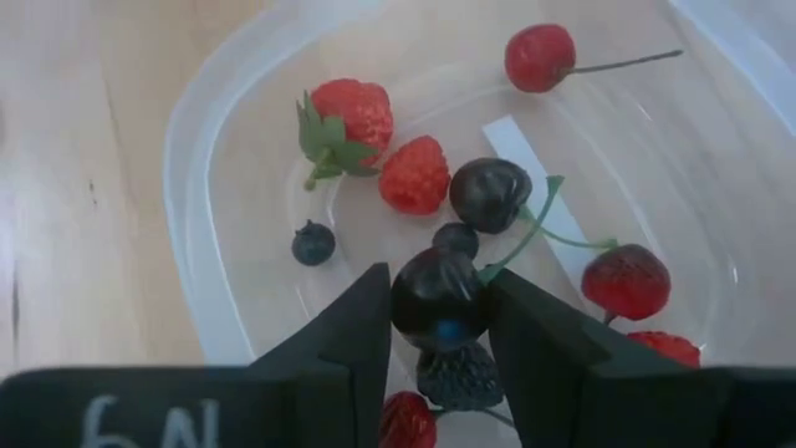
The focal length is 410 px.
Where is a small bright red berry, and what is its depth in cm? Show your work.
Position in the image: (416, 173)
Endpoints: (391, 206), (443, 154)
Apparent span = sqrt((443 - 391)**2 + (206 - 154)**2) = 74 px
Actual span ~ 2.4 cm
Distance from the camera = focal length * actual span / apparent span = 410 * 2.4 / 74 = 13.3 cm
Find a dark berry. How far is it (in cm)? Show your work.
Position in the image: (314, 240)
Endpoints: (307, 264), (320, 224)
Apparent span = sqrt((320 - 307)**2 + (264 - 224)**2) = 42 px
Actual span ~ 1.5 cm
Distance from the camera = focal length * actual span / apparent span = 410 * 1.5 / 42 = 14.6 cm
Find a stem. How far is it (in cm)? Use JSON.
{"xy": [675, 54], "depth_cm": 15.2}
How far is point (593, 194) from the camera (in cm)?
14.5
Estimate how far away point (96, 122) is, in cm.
16.7
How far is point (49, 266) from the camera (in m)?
0.156
